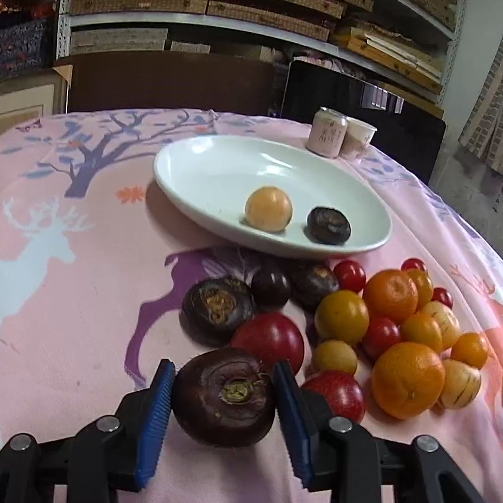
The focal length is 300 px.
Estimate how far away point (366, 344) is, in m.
0.18
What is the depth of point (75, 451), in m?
0.06
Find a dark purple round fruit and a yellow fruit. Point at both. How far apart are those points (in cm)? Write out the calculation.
Dark purple round fruit: pixel (215, 306), depth ≈ 17.3 cm
Yellow fruit: pixel (342, 317), depth ≈ 17.2 cm
Offset in the image plane ≈ 7.8 cm
Depth offset = 17.3 − 17.2 = 0.1 cm
Straight-line distance = √(offset in the image plane² + depth offset²) = √(7.8² + 0.1²) = 7.8 cm
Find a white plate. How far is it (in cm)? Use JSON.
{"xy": [209, 177], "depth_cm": 32.2}
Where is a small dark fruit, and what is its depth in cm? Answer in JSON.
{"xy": [223, 403], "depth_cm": 10.3}
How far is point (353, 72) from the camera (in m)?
1.09
